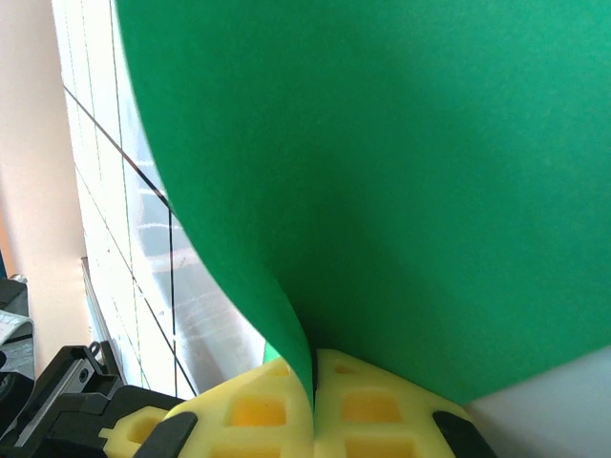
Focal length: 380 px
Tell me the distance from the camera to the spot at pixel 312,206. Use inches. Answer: Estimated at 3.2 inches.
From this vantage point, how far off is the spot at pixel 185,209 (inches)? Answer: It's 2.7 inches away.
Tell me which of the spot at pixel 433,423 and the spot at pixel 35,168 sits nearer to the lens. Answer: The spot at pixel 433,423, I think.
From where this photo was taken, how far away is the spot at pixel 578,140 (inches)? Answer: It's 1.9 inches away.
